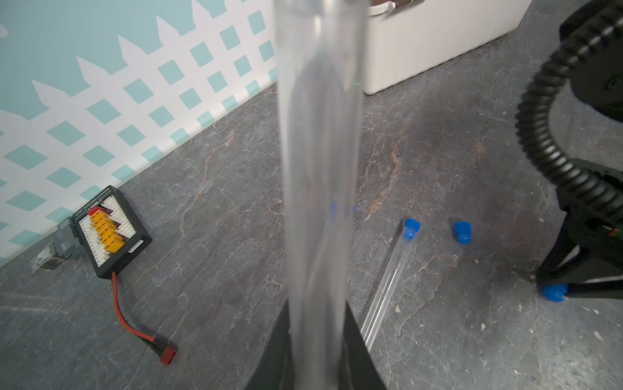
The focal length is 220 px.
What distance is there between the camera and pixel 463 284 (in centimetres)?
22.4

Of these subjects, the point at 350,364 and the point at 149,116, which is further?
the point at 149,116

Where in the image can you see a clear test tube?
(320,169)

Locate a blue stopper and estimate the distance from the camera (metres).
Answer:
[411,229], 0.249 metres

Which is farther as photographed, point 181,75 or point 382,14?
point 181,75

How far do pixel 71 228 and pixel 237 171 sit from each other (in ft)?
0.85

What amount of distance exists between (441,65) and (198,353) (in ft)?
1.78

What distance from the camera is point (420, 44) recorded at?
0.33 metres

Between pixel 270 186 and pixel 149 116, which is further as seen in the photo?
pixel 149 116

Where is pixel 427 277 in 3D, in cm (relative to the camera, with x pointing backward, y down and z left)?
(-23.3, 8.8, -11.9)

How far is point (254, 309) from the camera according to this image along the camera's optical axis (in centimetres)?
24.8

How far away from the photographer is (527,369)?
186 mm

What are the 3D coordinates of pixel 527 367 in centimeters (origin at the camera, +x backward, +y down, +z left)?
(-18.6, 14.3, -18.1)

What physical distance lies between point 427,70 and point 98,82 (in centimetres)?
53.9

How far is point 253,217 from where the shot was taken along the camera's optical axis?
30.9 cm

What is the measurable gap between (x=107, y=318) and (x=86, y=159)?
10.20 inches

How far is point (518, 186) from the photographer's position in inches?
10.37

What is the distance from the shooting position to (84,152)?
36.7cm

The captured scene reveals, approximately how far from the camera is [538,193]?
0.26m
